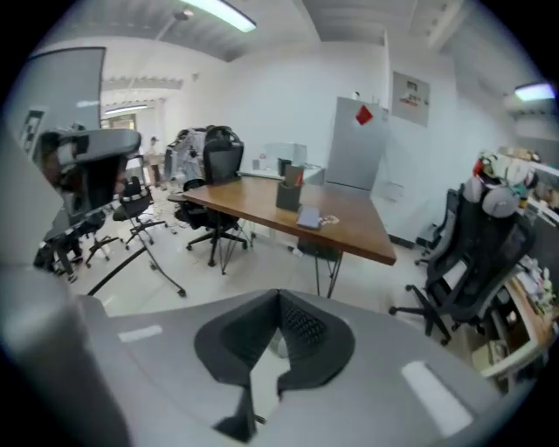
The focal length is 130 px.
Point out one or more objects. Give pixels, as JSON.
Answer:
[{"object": "dustpan", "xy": [316, 249]}]

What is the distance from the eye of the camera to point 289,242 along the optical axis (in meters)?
1.529

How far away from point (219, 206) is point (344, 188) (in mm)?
1267

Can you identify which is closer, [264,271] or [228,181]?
[228,181]

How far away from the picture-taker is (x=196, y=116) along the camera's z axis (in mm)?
2182

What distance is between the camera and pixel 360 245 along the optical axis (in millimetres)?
354

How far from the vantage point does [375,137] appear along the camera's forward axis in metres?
0.968

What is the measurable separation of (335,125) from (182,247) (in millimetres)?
2035

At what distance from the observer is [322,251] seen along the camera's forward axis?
4.235 ft

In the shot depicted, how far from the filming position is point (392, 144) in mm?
1145

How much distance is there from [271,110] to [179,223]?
2.207 metres

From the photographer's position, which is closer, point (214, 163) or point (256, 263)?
point (214, 163)

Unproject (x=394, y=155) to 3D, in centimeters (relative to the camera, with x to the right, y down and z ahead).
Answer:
(138.4, -82.9, 119.4)

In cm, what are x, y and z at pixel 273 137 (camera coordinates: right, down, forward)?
(-10.0, -137.5, 187.2)

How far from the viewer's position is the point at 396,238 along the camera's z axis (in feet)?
5.174

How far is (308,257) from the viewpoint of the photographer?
1336 mm

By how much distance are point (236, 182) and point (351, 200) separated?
755 millimetres

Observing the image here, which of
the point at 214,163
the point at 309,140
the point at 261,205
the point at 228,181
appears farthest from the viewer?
the point at 309,140
